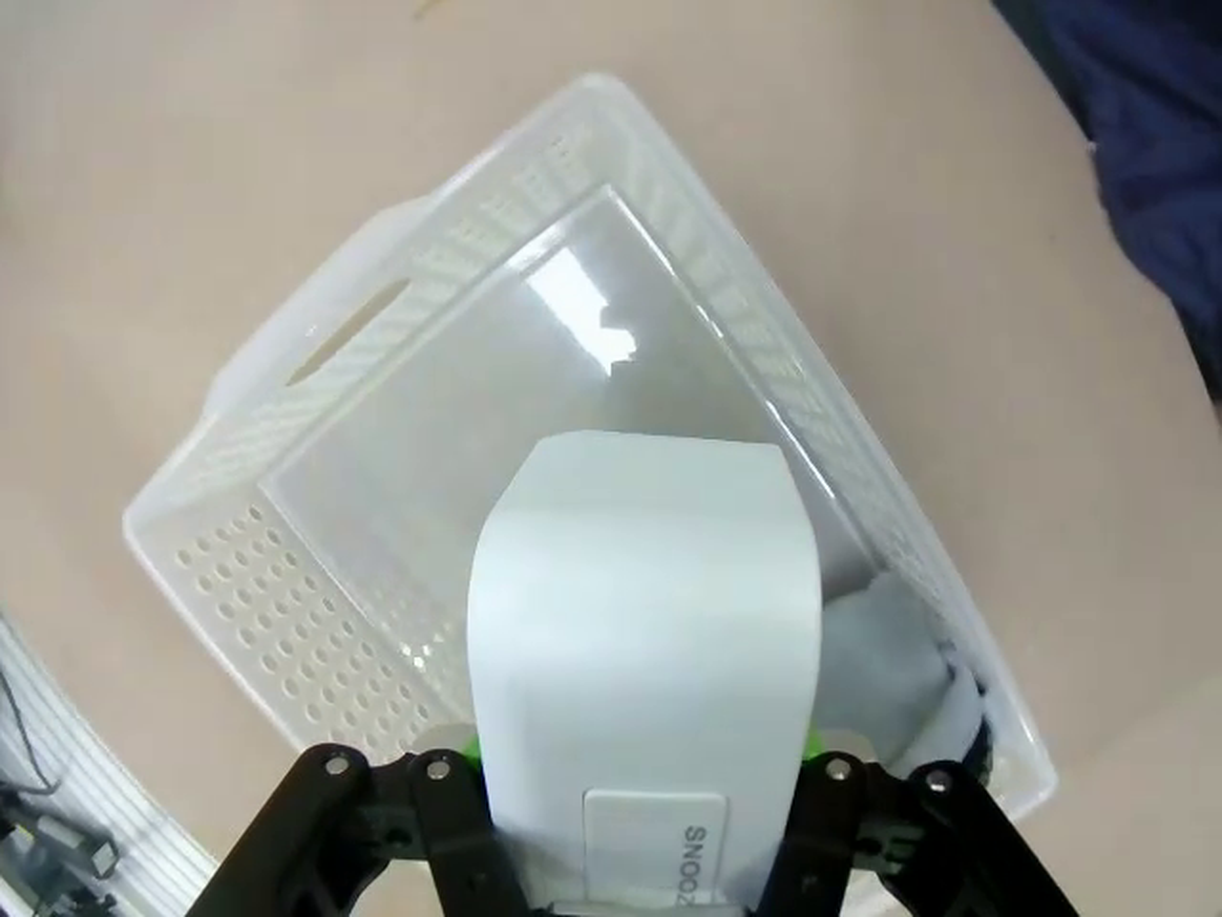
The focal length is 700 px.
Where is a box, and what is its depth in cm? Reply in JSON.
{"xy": [640, 629], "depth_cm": 8.1}
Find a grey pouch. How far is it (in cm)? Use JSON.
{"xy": [894, 658], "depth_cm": 21.6}
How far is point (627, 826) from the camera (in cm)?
8.7
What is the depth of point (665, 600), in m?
0.082
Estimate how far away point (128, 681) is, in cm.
31.6
